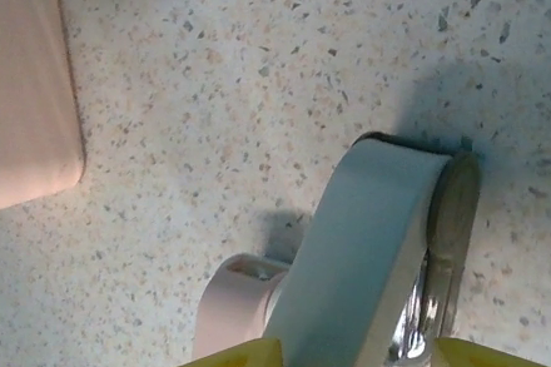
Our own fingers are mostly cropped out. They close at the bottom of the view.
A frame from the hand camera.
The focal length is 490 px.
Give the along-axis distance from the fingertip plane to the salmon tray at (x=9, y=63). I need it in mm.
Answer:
125mm.
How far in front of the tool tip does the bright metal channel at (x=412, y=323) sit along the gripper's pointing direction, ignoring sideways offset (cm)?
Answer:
2.7cm.
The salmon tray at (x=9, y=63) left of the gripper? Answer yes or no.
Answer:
Yes.
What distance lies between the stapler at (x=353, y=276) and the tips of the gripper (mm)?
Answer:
16mm.
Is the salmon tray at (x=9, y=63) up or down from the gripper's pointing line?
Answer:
Up.
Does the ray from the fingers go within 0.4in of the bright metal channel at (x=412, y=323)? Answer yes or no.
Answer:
No.
